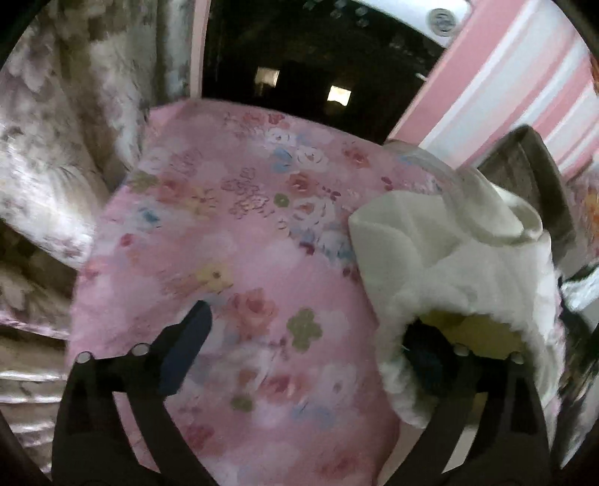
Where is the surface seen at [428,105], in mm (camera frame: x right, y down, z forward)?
(425, -444, 580)

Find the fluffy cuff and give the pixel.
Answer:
(464, 307)

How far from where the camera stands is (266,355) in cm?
14.0

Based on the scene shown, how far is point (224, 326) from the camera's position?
0.462 ft

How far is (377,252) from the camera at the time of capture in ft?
0.557

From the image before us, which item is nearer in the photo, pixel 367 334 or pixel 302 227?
pixel 367 334

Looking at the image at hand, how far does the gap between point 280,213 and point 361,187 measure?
0.319 ft

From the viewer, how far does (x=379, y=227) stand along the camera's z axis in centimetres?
17.6

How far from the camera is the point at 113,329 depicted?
0.113 metres

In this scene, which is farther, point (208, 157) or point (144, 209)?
point (208, 157)

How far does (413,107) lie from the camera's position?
1.975 ft

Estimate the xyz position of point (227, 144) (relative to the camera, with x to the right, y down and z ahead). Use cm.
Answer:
(-7.1, -9.5, 21.0)

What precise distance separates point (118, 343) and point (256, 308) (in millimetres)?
106

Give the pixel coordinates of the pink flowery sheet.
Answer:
(240, 232)

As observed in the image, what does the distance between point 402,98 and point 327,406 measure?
0.438 meters

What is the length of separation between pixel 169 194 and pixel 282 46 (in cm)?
28.2

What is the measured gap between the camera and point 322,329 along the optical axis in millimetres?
158

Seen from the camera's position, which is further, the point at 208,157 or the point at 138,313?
the point at 208,157

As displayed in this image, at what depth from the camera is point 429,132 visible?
676mm
